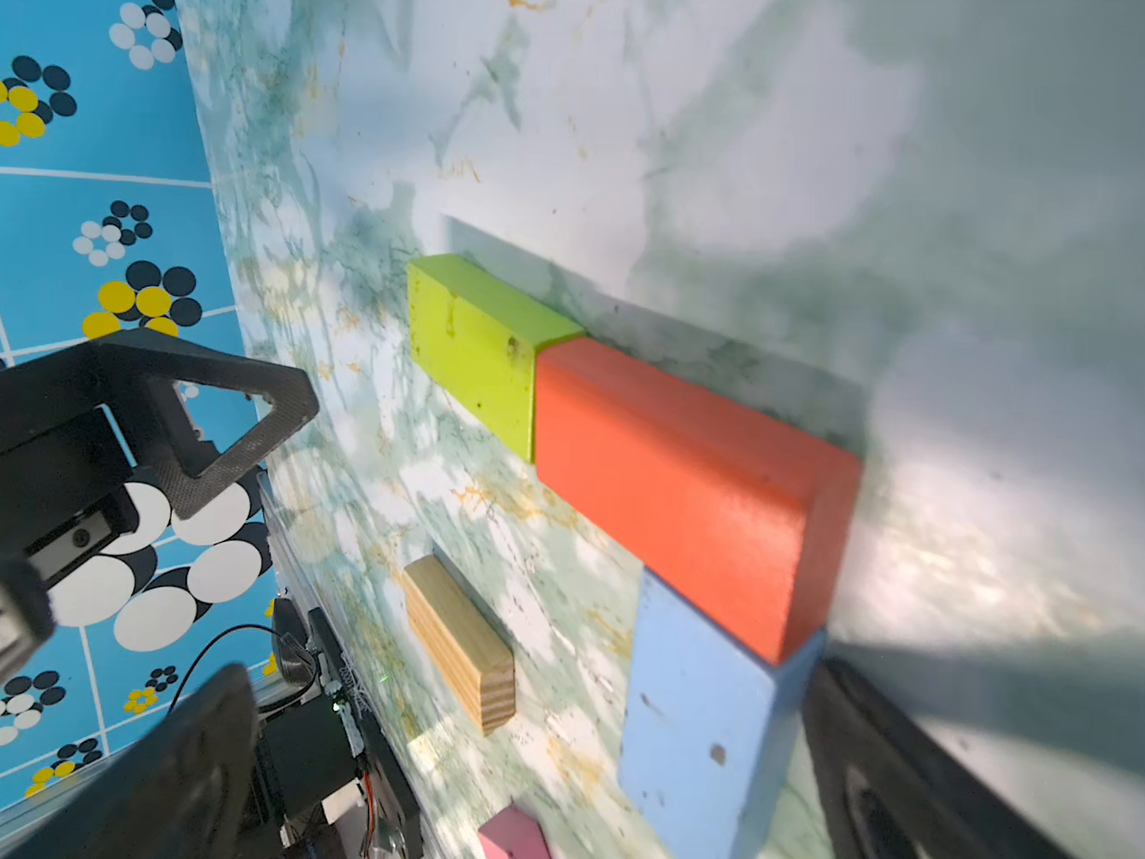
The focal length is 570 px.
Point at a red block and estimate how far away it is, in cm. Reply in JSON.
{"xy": [513, 840], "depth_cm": 19.9}
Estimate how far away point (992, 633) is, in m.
0.07
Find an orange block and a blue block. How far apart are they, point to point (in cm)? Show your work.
Orange block: at (723, 495), depth: about 8.3 cm
Blue block: at (712, 712), depth: about 9.5 cm
Offset across the image: about 3.6 cm
Depth offset = 9.5 - 8.3 = 1.2 cm
Straight-line distance = sqrt(offset across the image^2 + depth offset^2) = sqrt(3.6^2 + 1.2^2) = 3.8 cm
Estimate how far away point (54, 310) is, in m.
0.51
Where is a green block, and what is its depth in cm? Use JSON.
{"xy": [484, 331], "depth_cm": 12.8}
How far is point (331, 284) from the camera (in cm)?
25.5
